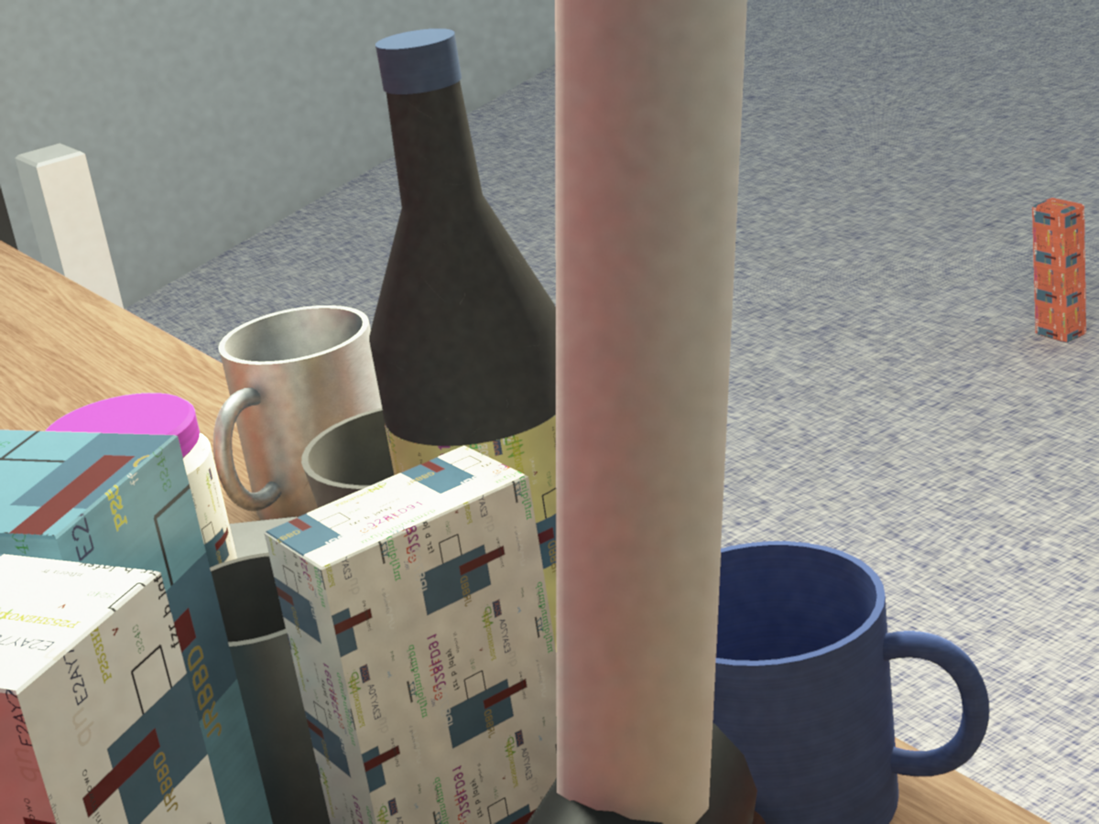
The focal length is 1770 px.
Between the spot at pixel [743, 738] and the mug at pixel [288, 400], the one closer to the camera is the spot at pixel [743, 738].
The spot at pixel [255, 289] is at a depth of 404.9 cm.
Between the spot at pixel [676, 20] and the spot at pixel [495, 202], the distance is 407.0 cm.
